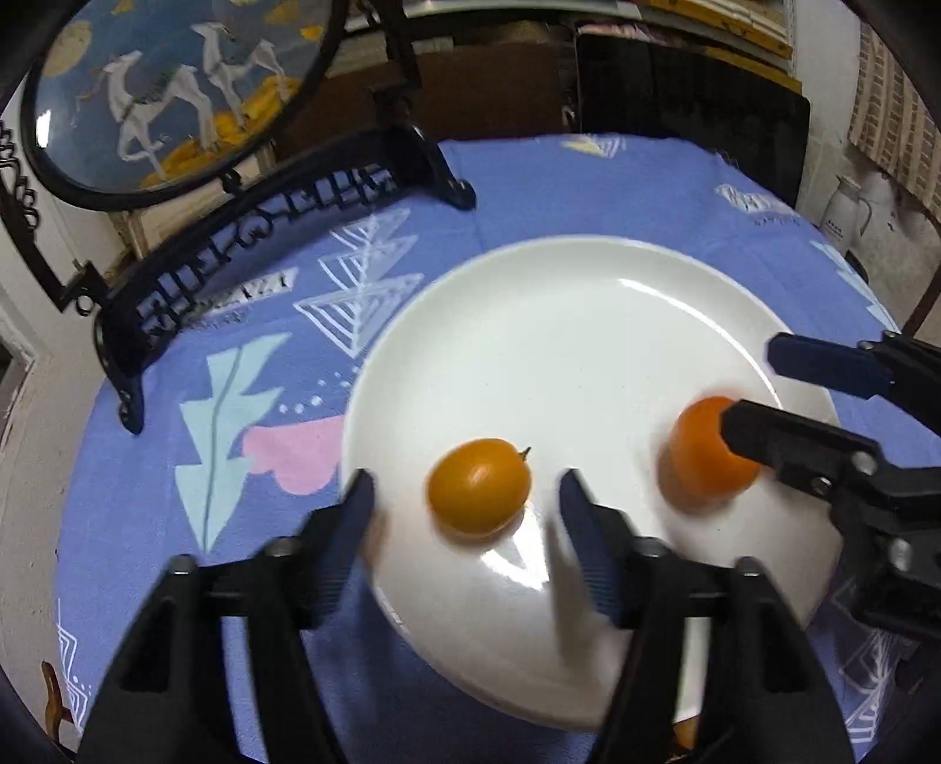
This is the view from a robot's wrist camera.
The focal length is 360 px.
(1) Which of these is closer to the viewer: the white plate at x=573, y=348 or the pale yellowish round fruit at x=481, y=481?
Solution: It's the pale yellowish round fruit.
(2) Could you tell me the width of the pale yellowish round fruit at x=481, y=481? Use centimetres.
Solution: It's about 3.3 cm across.
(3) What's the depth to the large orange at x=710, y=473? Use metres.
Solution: Close to 0.114 m.
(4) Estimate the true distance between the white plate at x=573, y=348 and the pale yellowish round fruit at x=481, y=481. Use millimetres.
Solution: It's about 108 mm.
